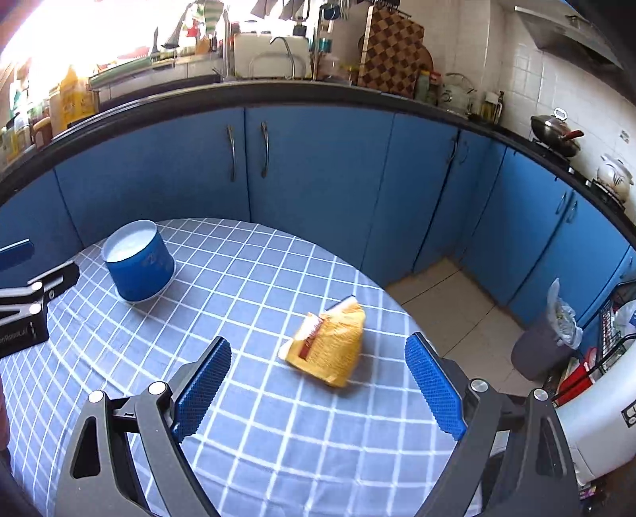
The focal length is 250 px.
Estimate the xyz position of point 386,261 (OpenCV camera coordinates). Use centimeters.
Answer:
(27.1, -3.4, 94.0)

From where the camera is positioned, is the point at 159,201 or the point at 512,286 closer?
the point at 159,201

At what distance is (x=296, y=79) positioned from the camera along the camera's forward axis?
27.82 inches

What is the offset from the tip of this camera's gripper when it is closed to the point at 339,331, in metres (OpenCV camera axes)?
(0.015, 0.007, 0.042)

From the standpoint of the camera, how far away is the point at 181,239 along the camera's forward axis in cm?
28.3

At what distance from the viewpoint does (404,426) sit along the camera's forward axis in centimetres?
14.6

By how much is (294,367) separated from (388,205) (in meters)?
0.66

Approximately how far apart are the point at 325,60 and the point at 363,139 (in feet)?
1.86

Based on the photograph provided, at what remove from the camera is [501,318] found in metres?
1.00

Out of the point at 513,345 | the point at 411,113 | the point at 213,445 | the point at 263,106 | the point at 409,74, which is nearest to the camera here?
the point at 213,445

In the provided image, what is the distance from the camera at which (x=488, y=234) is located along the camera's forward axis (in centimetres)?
100.7

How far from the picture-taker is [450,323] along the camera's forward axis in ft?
3.19

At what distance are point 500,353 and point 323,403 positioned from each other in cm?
111.8

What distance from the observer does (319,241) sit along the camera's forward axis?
67.2 cm

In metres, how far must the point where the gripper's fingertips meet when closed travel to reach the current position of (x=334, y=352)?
0.04

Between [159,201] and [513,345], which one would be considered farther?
[513,345]

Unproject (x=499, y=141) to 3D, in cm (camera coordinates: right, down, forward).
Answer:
(83.7, -59.3, 77.3)

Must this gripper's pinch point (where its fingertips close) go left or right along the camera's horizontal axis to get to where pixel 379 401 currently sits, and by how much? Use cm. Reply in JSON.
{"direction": "right", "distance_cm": 4.6}

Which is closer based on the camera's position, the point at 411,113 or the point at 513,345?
the point at 411,113

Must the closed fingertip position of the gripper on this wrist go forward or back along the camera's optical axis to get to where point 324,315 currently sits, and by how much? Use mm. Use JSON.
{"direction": "forward", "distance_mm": 56}

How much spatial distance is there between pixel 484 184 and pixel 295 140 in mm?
1001

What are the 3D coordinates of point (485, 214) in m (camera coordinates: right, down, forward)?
(0.836, -0.281, 0.990)

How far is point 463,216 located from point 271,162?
1.07m

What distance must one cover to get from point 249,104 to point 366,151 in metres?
0.31

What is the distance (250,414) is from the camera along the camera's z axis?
149 mm

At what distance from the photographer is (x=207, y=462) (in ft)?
0.38

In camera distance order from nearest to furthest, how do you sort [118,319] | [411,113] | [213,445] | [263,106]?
[213,445]
[118,319]
[263,106]
[411,113]
